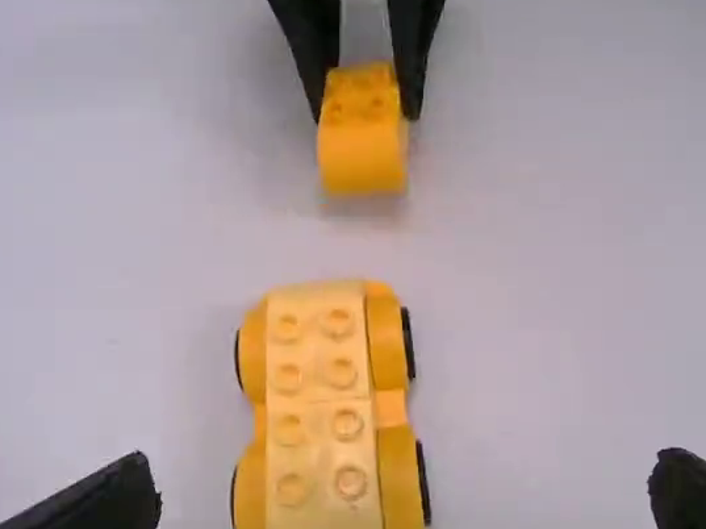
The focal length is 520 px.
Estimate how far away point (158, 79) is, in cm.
26.8
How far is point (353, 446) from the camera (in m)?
0.149
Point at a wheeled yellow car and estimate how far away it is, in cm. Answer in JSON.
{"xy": [324, 433], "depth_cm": 15.0}
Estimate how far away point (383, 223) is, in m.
0.227
